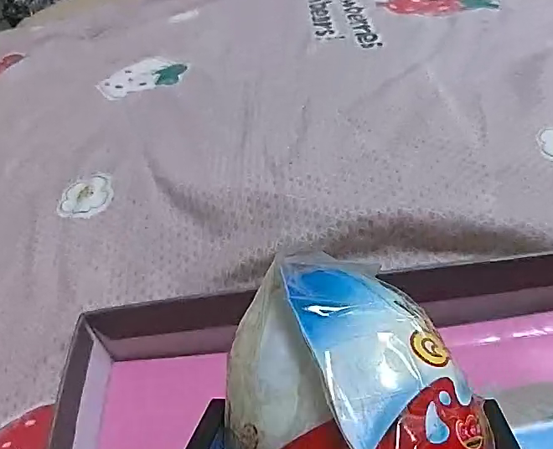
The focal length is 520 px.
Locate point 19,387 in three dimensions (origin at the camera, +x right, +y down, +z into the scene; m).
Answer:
(-0.119, 0.069, 0.205)

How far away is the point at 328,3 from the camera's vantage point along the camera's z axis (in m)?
0.472

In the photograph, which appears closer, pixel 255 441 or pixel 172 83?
pixel 255 441

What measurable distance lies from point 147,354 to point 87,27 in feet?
1.571

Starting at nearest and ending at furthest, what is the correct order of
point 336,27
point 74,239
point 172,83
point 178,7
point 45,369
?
point 45,369
point 74,239
point 172,83
point 336,27
point 178,7

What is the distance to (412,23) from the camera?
16.13 inches

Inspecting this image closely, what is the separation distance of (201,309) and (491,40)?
318 millimetres

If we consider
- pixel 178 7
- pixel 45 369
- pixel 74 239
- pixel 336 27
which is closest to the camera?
pixel 45 369

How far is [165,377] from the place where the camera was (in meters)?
0.198

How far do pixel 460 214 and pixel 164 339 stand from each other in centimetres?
13.9

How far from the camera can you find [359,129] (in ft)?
0.948

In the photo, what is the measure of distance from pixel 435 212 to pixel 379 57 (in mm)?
178

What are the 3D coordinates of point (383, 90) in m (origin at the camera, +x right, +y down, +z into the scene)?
(0.066, -0.086, 0.319)

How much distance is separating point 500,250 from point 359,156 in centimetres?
9.3

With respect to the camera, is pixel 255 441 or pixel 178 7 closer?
pixel 255 441

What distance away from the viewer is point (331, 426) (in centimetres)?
8.0

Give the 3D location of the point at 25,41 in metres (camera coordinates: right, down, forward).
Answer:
(-0.316, -0.230, 0.562)

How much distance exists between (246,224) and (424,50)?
21.6cm

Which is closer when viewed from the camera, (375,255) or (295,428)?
(295,428)

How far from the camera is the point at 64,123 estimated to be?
1.193 feet

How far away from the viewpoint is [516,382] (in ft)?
0.553

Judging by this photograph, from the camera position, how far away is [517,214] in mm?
221

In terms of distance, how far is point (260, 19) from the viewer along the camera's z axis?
0.456 m
